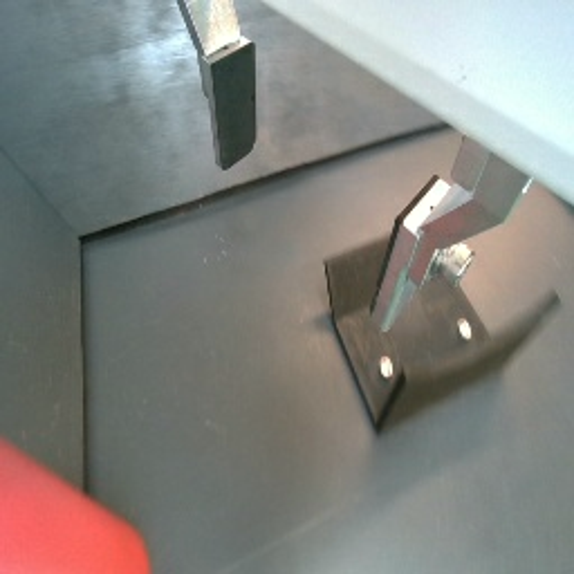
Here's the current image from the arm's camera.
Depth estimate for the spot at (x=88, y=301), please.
Roughly 32 cm from the viewpoint.
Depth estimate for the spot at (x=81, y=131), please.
Roughly 33 cm from the viewpoint.
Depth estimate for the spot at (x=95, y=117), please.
Roughly 33 cm from the viewpoint.
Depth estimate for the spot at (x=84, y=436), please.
Roughly 26 cm from the viewpoint.
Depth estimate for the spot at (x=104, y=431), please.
Roughly 26 cm from the viewpoint.
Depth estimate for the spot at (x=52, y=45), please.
Roughly 32 cm from the viewpoint.
